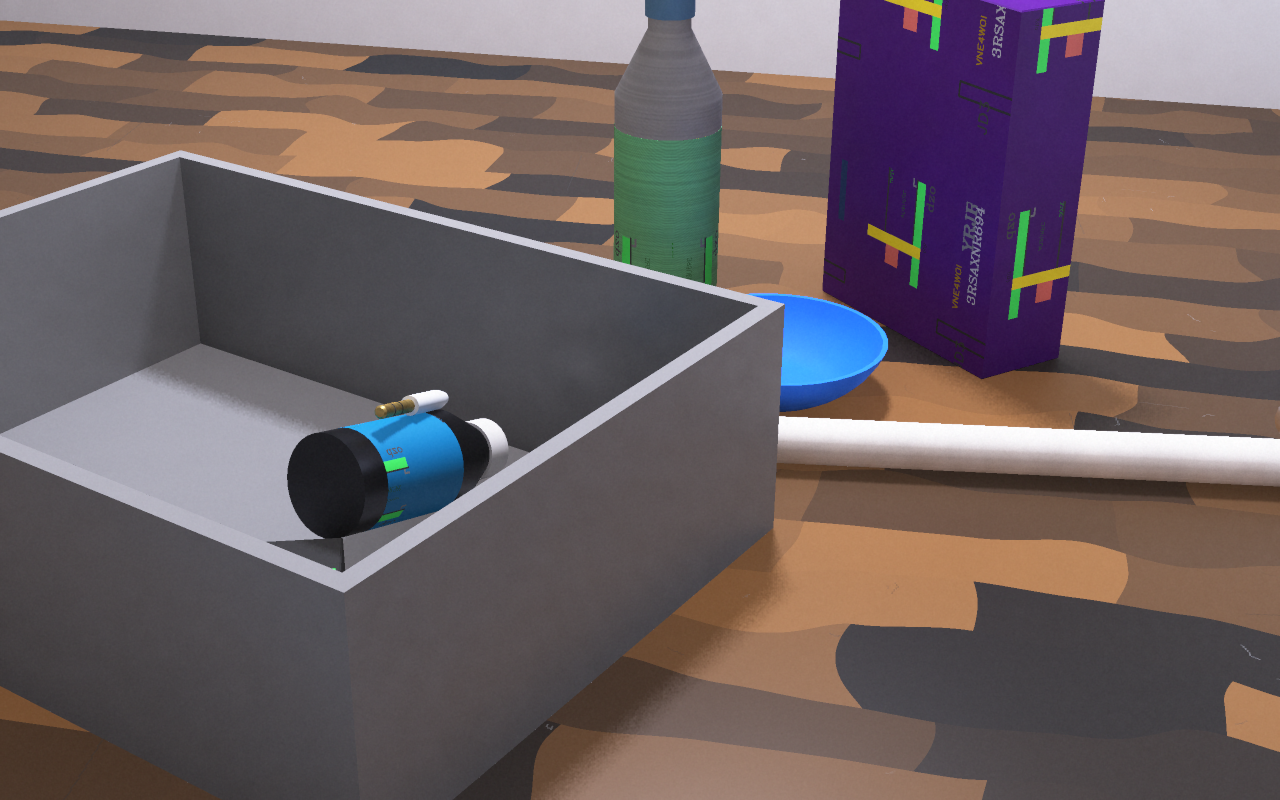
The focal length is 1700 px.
From the plug at pixel (413, 404) to pixel (547, 723) it is 0.180m.
The camera depth at the bottle at pixel (390, 470) is 0.773m.
The estimated distance from pixel (868, 43) to the bottle at pixel (390, 470) is 0.430m.
The z-distance from the camera to pixel (24, 95) is 1.509m.
The plug at pixel (413, 404) appears at a camera distance of 0.802m.
The direct distance between pixel (555, 234) and pixel (266, 668) works out to 0.644m.
The photo places pixel (868, 43) at a depth of 1.021m.
The distance from the camera to pixel (820, 255) exceeds that to pixel (266, 668) by 0.572m.
